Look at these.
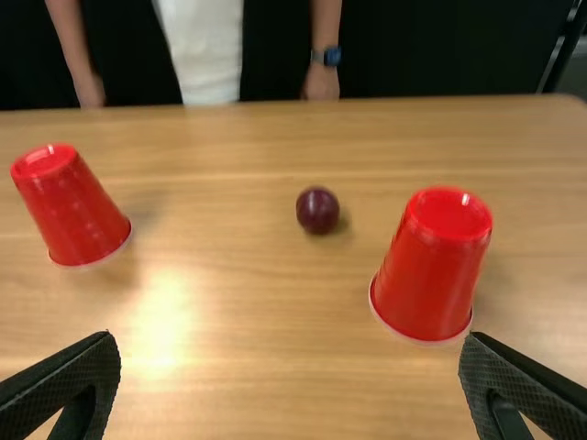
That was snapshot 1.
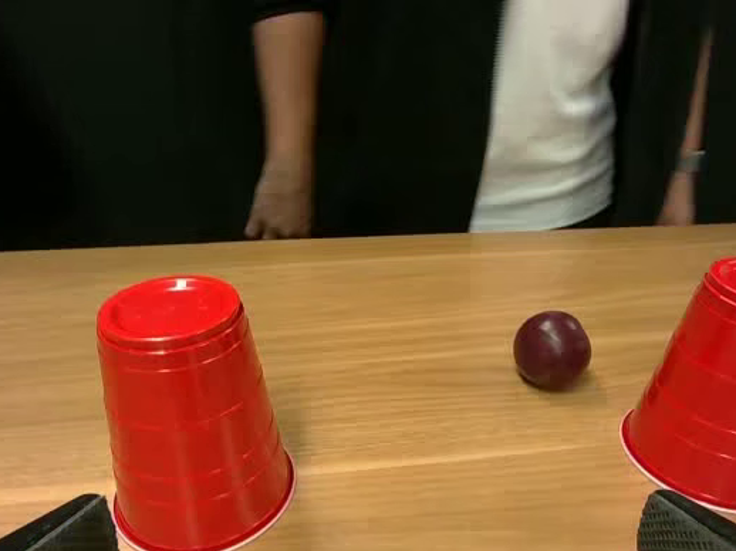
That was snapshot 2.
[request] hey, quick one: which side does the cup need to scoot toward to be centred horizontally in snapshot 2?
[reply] right
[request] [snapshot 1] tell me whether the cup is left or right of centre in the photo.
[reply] right
